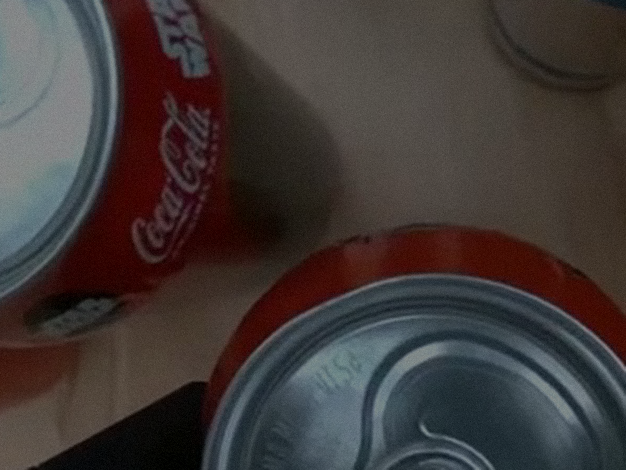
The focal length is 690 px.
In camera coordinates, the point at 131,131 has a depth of 8.7 cm.
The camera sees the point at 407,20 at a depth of 19.4 cm.
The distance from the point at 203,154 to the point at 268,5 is 11.4 cm.
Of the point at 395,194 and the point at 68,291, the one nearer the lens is the point at 68,291.
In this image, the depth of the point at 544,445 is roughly 7.5 cm.
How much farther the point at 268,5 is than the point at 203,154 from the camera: 10.1 cm.
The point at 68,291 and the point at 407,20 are 13.7 cm apart.
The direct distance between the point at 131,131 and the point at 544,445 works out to 6.2 cm.
